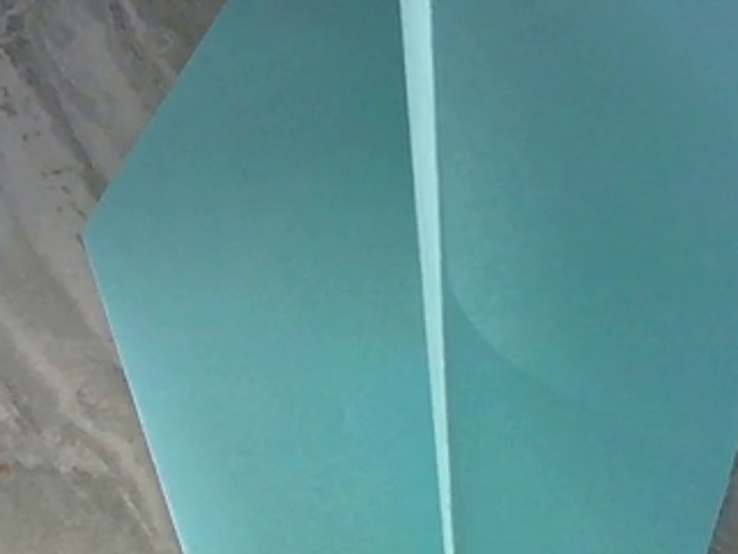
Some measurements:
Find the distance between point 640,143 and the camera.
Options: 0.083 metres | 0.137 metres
0.137 metres
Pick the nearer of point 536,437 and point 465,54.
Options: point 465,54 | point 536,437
point 536,437
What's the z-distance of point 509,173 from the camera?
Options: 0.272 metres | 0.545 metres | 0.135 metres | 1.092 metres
0.135 metres
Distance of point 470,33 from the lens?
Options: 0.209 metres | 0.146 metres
0.146 metres
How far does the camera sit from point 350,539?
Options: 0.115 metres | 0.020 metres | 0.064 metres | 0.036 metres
0.115 metres
